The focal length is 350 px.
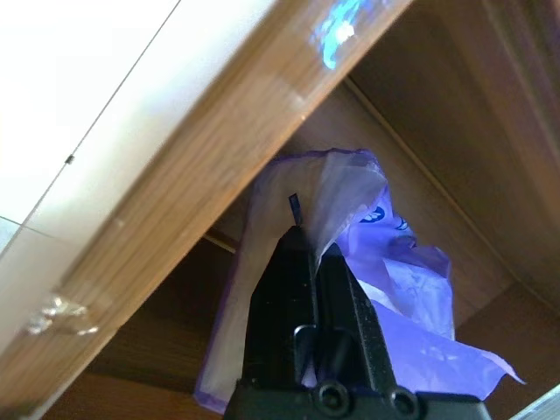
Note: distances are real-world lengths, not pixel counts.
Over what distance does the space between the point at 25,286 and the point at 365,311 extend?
0.322ft

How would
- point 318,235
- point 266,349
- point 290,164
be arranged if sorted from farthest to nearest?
point 290,164 → point 318,235 → point 266,349

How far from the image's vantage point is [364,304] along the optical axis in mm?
80

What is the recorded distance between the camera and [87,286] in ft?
0.274

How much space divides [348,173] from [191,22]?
0.064 meters

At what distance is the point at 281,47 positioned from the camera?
0.230 feet

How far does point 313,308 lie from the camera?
7.3 cm

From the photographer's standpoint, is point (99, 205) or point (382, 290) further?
point (382, 290)

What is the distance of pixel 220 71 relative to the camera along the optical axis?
75mm

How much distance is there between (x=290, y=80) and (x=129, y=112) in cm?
5.9

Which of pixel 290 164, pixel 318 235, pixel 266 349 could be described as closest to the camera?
pixel 266 349

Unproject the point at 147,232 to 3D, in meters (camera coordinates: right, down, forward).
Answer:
(-0.031, 0.005, 0.081)

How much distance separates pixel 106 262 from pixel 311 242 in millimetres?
52

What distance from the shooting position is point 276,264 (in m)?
0.087

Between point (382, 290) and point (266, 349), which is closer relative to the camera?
point (266, 349)

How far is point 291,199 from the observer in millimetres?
119

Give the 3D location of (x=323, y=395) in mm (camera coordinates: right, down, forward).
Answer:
(8, 33, 60)

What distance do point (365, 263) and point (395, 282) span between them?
0.52 inches

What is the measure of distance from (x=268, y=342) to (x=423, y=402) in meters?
0.030

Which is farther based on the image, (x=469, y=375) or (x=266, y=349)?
(x=469, y=375)

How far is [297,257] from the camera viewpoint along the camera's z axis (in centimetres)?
8.7

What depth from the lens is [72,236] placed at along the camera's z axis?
3.66 inches

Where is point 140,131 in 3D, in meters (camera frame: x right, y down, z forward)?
(-0.038, -0.022, 0.093)
